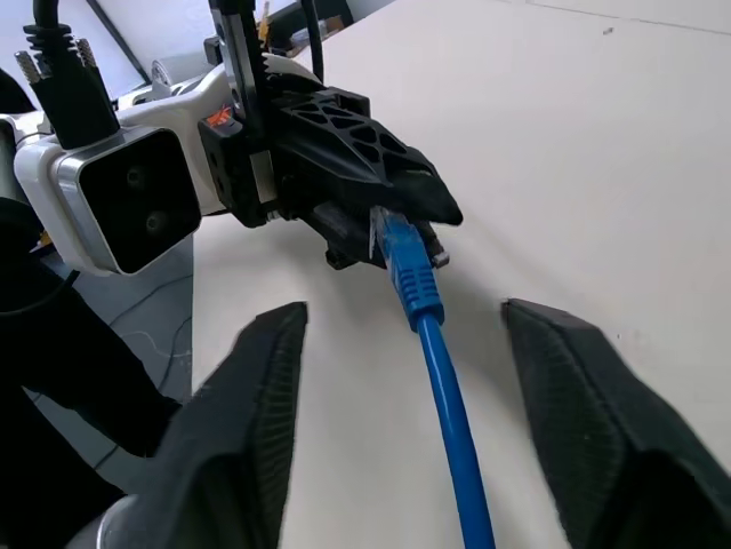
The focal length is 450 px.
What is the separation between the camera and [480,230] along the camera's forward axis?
0.239 meters

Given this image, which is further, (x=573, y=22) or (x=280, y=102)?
(x=573, y=22)

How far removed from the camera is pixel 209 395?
0.066 meters

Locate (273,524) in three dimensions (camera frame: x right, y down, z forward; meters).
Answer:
(-0.014, 0.039, 0.070)

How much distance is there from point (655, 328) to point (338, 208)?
0.123 meters

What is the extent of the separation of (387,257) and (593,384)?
0.066 metres

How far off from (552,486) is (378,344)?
0.136 meters

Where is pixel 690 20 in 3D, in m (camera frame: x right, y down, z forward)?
(0.214, -0.165, 0.289)

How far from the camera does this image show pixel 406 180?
0.125 m

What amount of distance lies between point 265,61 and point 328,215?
0.058 m

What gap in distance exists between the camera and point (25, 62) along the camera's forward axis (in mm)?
133

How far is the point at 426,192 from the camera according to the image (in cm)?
12.4

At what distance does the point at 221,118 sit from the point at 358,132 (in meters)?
0.060

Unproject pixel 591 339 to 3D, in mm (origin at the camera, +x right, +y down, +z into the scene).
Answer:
(39, 11, 75)

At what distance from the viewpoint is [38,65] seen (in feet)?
0.435

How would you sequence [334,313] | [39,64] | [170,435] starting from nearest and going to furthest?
[170,435], [39,64], [334,313]

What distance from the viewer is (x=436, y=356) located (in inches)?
3.90

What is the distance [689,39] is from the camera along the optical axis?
10.92 inches

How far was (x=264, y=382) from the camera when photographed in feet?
0.225

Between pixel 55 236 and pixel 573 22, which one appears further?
pixel 573 22

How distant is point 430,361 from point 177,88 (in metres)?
0.168

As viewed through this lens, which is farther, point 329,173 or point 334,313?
point 334,313

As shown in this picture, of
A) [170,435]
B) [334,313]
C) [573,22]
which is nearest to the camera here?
[170,435]
